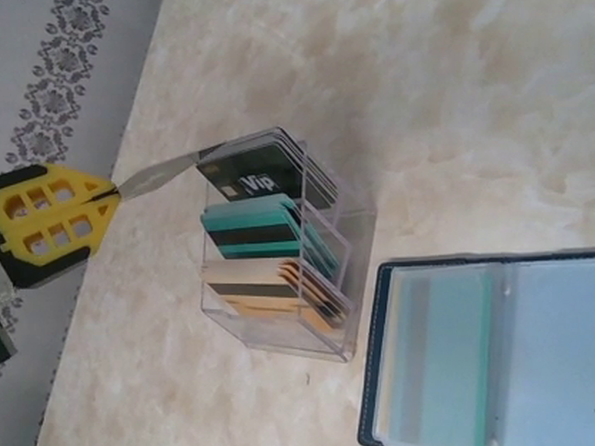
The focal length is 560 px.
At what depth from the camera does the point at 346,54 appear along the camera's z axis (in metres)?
0.423

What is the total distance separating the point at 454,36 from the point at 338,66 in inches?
3.93

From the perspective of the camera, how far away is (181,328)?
48.1 cm

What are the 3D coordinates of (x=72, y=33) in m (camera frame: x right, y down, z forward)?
(-0.301, -0.252, 0.768)

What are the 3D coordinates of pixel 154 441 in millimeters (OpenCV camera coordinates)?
(-121, 185, 461)

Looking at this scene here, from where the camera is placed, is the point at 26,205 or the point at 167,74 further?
the point at 167,74

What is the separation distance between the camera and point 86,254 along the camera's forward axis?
26.8cm

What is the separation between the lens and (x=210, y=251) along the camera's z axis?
0.492 m

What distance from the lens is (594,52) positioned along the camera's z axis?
27.6cm

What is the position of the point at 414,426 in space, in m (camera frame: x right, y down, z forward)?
(0.059, 0.102, 0.273)

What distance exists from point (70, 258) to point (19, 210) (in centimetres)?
3.1

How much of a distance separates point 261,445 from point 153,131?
40.7 cm

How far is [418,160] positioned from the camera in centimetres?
33.9

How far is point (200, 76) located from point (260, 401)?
359mm

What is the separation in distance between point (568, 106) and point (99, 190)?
0.234 meters

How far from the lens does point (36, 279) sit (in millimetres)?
249

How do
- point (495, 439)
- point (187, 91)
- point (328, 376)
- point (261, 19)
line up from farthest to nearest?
point (187, 91)
point (261, 19)
point (328, 376)
point (495, 439)

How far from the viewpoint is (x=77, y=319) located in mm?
663

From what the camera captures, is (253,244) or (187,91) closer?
(253,244)

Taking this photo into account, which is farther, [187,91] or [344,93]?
[187,91]

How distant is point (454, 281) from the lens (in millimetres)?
282

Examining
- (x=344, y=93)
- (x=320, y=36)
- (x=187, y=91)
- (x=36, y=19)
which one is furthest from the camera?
(x=36, y=19)

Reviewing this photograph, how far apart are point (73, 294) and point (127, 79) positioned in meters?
0.314
